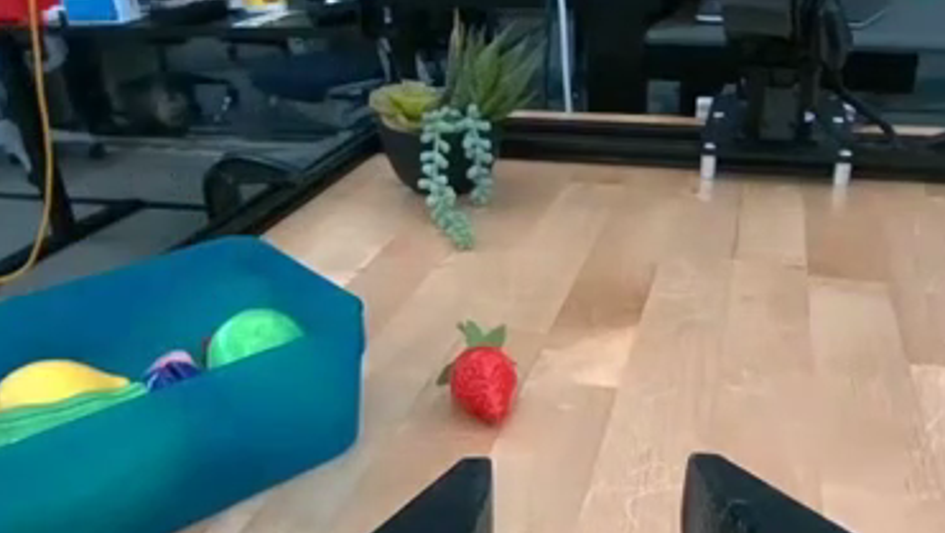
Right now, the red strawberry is 10.6 in from the gripper tips.
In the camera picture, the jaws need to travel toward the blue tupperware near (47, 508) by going down.
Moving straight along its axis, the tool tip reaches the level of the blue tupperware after 6.0 in.
